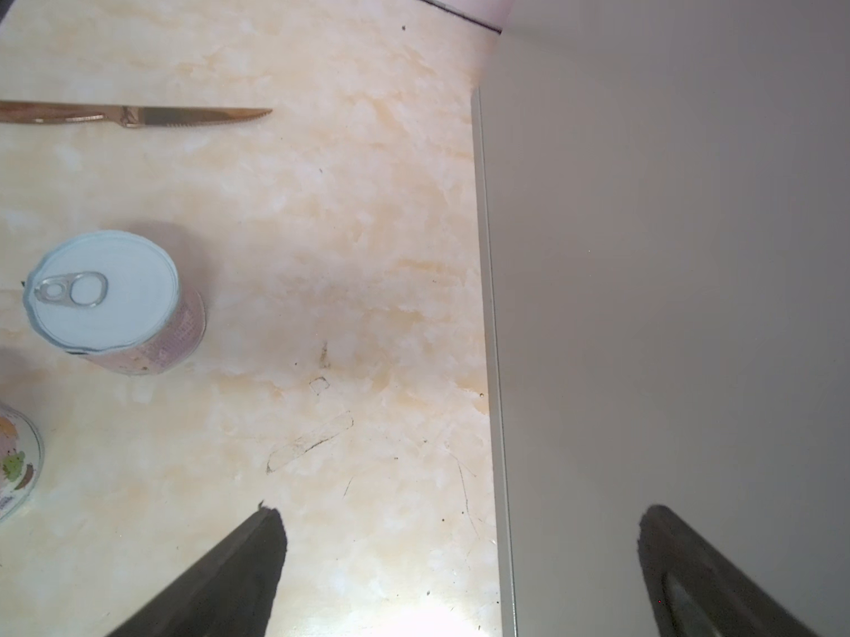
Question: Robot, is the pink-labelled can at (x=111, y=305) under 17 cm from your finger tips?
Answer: No.

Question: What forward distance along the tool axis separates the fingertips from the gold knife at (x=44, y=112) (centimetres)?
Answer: 27.7 cm.

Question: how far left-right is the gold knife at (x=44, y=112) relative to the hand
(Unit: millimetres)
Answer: Left 325 mm.

